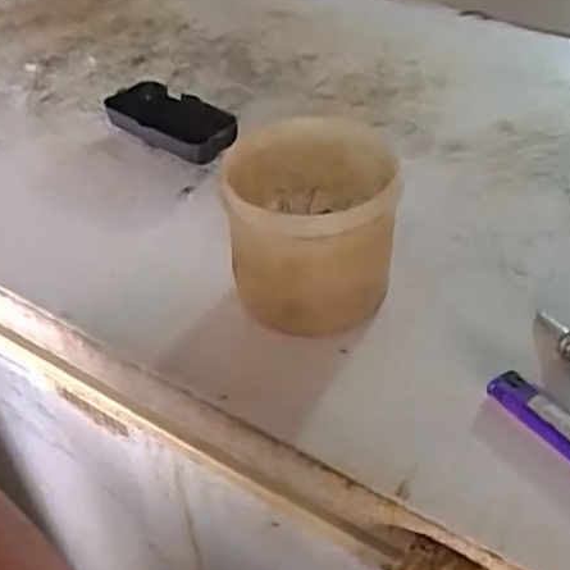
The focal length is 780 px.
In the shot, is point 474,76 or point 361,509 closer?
point 361,509

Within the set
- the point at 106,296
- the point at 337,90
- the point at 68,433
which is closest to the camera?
the point at 106,296

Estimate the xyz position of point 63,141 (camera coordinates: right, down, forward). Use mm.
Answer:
(-178, -115, 638)

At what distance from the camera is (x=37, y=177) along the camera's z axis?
1.936 ft

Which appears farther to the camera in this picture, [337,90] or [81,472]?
[337,90]

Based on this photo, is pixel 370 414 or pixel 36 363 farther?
pixel 36 363

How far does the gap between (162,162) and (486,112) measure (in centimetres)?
27.5

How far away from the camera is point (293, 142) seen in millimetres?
459

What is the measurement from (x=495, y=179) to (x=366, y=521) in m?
0.278

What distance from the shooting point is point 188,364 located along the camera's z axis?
445 millimetres

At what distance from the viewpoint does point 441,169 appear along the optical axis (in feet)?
1.838

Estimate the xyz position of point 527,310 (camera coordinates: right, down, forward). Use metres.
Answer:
(0.141, 0.015, 0.456)

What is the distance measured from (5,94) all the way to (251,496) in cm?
44.1

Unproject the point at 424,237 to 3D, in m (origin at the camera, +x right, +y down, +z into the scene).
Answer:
(0.089, -0.030, 0.501)

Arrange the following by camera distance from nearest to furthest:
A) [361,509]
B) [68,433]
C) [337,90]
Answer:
1. [361,509]
2. [68,433]
3. [337,90]

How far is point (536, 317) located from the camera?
0.449 meters

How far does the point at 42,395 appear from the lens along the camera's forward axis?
564 mm

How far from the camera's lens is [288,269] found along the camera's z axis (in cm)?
41.2

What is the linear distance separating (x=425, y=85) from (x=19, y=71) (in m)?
0.366

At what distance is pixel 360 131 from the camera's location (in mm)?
456

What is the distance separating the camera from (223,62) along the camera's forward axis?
675mm

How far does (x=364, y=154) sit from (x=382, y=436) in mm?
168

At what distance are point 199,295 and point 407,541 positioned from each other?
0.202 metres
